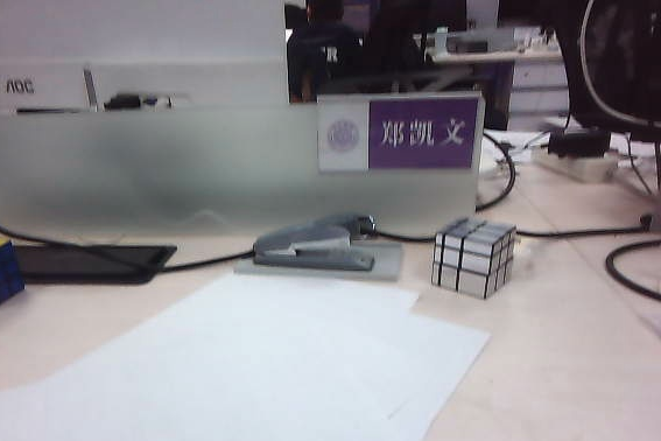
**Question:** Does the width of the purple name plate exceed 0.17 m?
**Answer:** No

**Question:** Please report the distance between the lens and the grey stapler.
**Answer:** About 0.573 m

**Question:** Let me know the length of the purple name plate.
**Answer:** About 0.183 m

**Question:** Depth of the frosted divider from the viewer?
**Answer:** About 0.674 m

